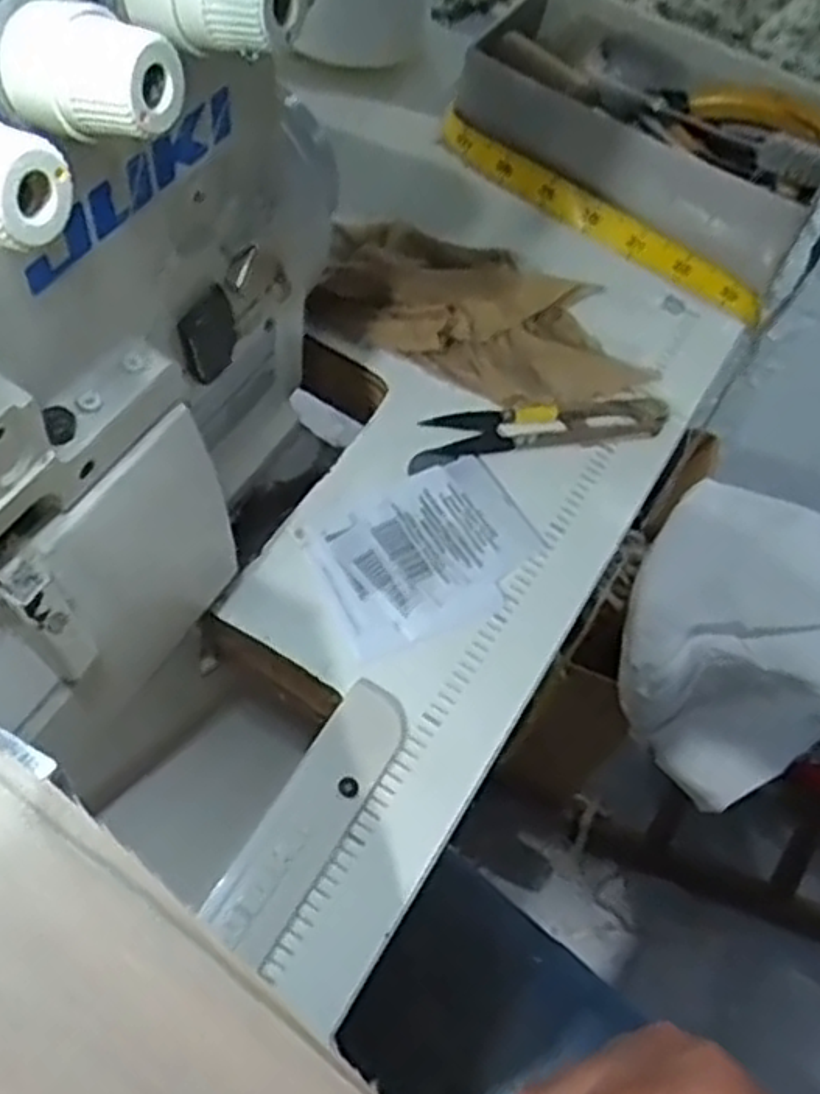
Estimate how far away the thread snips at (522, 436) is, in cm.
40.1
